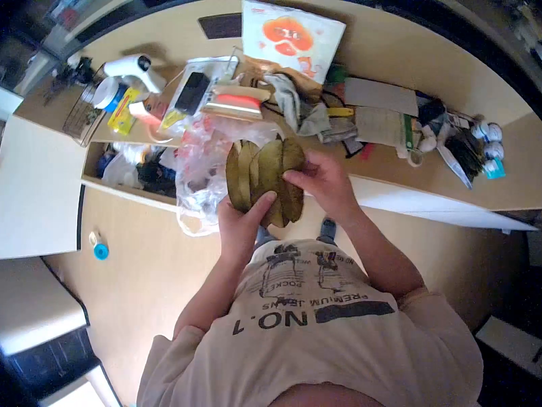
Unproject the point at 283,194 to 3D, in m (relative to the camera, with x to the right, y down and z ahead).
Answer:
(0.018, -0.014, 0.317)

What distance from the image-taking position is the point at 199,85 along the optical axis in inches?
21.27

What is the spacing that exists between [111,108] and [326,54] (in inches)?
30.87

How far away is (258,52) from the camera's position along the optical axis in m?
0.413

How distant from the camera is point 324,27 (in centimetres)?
28.0

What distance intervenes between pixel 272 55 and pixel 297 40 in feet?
0.287

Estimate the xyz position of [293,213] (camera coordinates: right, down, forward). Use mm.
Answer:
(35, 16, 329)

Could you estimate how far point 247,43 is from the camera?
0.392 m

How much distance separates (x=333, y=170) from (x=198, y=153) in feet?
1.183

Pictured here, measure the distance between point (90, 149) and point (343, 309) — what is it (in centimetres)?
122.0

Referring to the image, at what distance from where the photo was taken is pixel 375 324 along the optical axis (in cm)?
19.8

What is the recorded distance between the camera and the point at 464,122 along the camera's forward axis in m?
0.435

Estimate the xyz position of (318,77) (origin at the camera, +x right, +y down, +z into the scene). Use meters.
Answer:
(0.102, -0.280, 0.397)

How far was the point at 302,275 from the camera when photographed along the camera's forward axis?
34.1 cm

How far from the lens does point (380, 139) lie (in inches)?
19.00

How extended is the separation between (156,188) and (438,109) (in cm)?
102.1

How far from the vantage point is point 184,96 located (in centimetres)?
53.7
